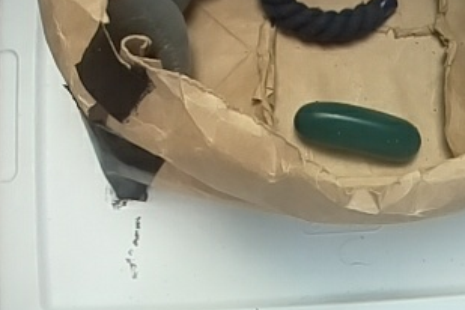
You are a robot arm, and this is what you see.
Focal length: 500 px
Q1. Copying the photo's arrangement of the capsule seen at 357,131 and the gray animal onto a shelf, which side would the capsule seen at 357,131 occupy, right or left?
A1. right

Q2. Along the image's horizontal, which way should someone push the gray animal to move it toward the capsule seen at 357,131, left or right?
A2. right

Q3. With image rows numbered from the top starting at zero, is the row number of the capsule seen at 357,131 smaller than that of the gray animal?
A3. no

